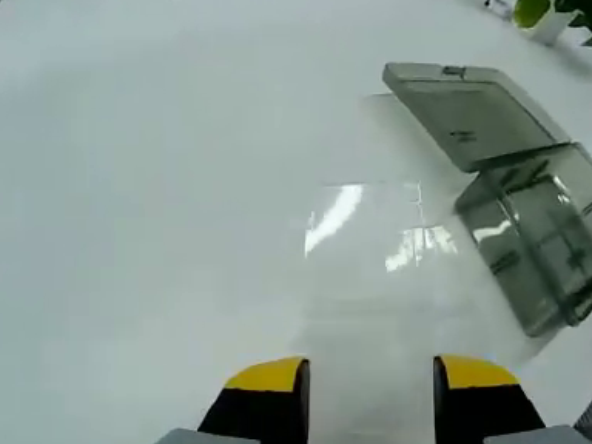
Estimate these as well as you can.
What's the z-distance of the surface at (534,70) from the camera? 14.6 inches.
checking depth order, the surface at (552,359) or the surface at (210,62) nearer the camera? The surface at (552,359).
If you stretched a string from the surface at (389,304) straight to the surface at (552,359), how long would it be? 5.1 inches.
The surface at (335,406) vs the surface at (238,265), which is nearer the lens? The surface at (335,406).
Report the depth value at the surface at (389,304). 6.6 inches.
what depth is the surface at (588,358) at 6.0 inches.
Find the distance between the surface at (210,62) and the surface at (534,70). 18.7 inches.
